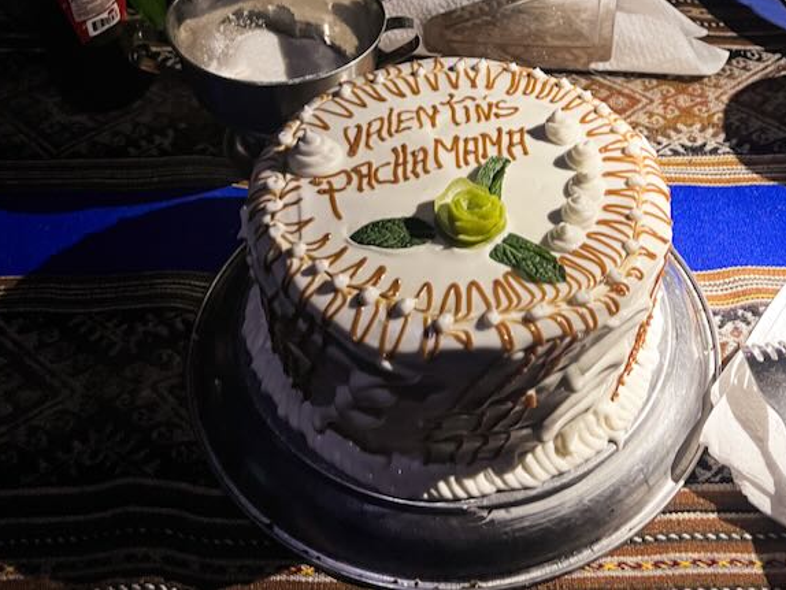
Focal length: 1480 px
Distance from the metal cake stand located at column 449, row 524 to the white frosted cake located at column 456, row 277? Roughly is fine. about 121 mm
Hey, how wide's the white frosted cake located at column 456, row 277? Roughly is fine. about 212 mm
